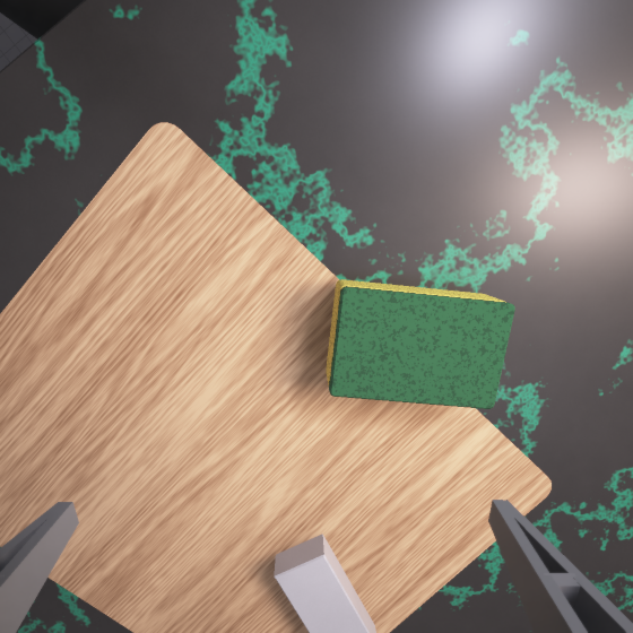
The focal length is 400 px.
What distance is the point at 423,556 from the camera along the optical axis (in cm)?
26.8

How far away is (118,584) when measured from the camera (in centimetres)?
26.3

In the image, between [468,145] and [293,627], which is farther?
[293,627]

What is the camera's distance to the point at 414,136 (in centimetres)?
21.0

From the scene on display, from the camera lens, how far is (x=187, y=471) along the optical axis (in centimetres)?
24.7

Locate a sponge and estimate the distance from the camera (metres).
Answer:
[417,345], 0.200 metres

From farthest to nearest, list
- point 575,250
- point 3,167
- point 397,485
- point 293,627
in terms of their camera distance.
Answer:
point 293,627 > point 397,485 > point 575,250 > point 3,167

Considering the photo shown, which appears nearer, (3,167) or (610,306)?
(3,167)

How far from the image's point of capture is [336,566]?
10.02 inches

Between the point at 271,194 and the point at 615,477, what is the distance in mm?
281

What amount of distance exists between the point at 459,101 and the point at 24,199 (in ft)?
0.76

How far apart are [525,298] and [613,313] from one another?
5.5 cm

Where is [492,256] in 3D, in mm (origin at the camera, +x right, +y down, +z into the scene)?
(99, -34, 226)

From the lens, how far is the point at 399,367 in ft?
0.66

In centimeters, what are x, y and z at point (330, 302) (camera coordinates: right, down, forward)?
(0.8, -0.8, 22.7)

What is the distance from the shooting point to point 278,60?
0.656ft

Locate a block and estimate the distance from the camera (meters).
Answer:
(320, 589), 0.248 meters

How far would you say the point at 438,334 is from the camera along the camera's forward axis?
19.9 centimetres

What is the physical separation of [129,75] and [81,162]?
1.96 inches
